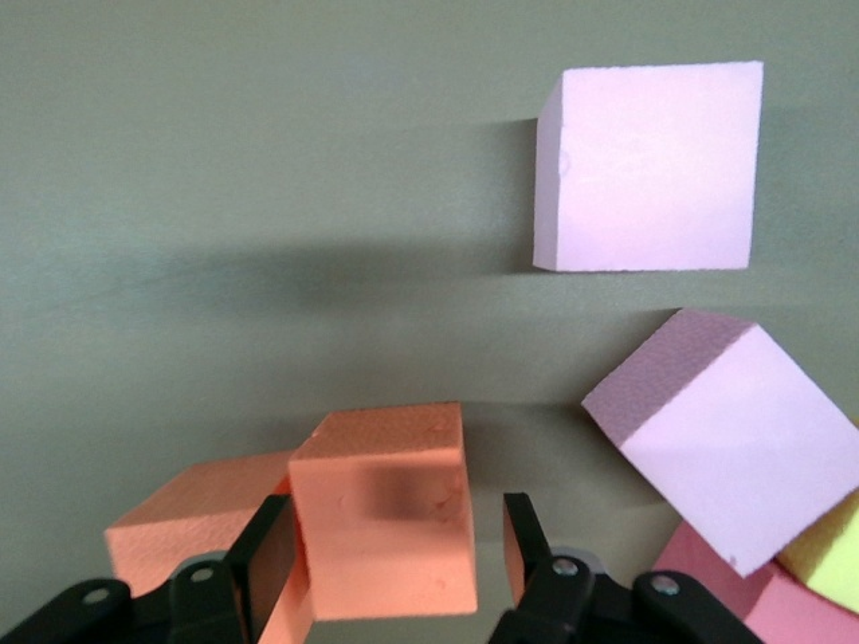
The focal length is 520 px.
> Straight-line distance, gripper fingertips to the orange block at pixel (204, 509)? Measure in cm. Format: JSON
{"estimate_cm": 7.6}
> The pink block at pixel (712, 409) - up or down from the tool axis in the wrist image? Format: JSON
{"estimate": "up"}
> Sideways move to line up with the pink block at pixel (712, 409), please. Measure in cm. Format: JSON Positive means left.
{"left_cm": -10.0}
